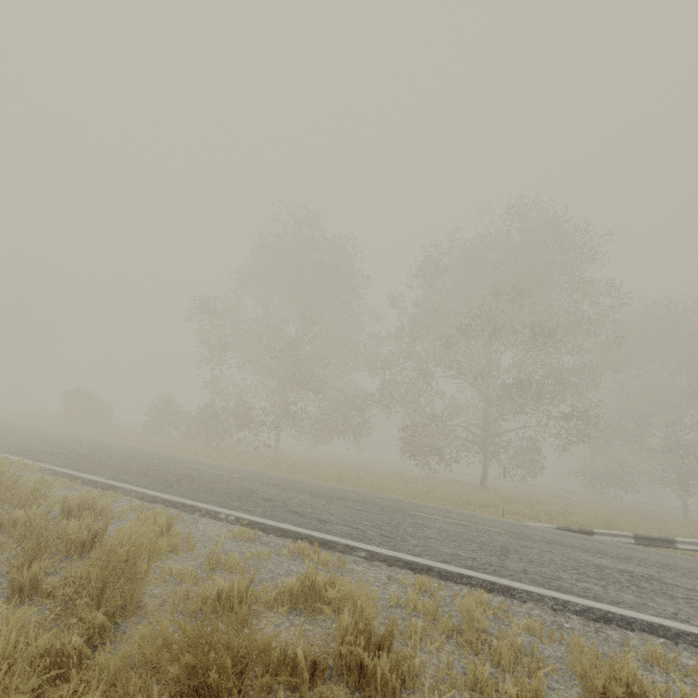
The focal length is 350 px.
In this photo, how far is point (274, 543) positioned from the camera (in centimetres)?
545

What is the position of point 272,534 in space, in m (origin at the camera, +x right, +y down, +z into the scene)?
(-1.28, 3.10, 5.82)

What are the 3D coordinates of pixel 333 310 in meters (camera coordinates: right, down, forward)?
(-1.25, -3.07, 27.67)

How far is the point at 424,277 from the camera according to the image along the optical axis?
77.7ft

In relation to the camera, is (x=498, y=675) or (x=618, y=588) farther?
(x=618, y=588)

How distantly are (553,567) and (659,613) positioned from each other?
55.9 inches

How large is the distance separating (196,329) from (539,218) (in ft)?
73.4

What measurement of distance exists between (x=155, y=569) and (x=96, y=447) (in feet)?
35.2

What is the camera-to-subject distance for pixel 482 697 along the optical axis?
8.57 ft

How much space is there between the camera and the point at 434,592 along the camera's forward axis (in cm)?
430

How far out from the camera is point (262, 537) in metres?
5.68

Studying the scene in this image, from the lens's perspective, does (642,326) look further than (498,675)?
Yes

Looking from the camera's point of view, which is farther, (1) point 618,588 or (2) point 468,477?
(2) point 468,477

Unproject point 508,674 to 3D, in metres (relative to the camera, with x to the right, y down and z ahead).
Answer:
(1.35, 2.75, 2.94)

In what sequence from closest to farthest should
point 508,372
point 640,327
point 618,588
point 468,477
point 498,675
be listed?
point 498,675 → point 618,588 → point 508,372 → point 640,327 → point 468,477

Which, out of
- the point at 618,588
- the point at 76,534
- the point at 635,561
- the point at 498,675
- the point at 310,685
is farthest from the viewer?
the point at 635,561

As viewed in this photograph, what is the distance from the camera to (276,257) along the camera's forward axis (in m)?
26.3

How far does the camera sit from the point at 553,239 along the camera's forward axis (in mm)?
19453

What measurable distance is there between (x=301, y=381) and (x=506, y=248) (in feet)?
51.0

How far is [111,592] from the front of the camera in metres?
2.87

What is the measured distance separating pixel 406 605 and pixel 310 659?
74.9 inches

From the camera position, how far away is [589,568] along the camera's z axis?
19.7ft
